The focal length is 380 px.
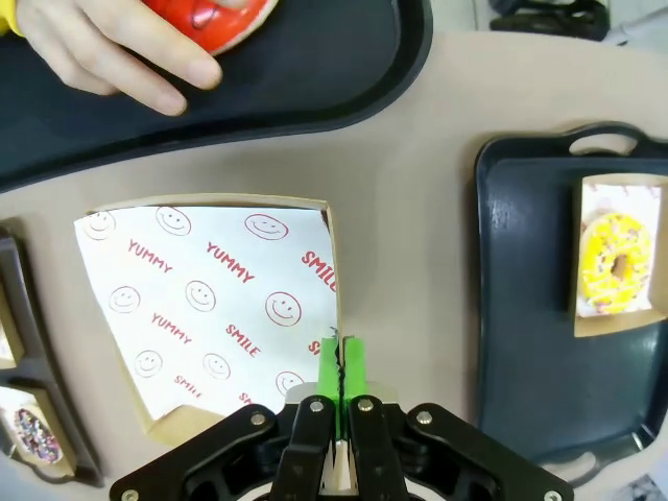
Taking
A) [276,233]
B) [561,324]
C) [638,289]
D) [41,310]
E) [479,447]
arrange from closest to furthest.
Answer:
1. [479,447]
2. [276,233]
3. [638,289]
4. [561,324]
5. [41,310]

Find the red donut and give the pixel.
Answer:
(214, 20)

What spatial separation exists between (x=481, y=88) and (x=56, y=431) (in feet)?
2.121

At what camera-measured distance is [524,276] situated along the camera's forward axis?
1.043 feet

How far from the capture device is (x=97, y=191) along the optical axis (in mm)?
330

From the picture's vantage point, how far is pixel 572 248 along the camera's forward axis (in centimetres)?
31.0

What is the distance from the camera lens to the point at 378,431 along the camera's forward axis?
91 millimetres

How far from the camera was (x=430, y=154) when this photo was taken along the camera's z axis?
1.006ft

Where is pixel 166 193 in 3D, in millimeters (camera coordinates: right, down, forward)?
(-158, -61, 326)

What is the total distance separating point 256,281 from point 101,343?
0.331 m

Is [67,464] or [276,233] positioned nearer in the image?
[276,233]

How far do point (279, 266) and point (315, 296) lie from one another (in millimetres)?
19

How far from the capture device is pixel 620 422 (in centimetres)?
35.2

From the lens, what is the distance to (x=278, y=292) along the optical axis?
15.3cm

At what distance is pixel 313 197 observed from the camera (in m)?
0.320

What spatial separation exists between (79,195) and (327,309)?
33.2 centimetres

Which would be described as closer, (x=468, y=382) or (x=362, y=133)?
(x=362, y=133)

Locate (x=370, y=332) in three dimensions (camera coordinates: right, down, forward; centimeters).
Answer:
(3.2, 6.8, 34.4)
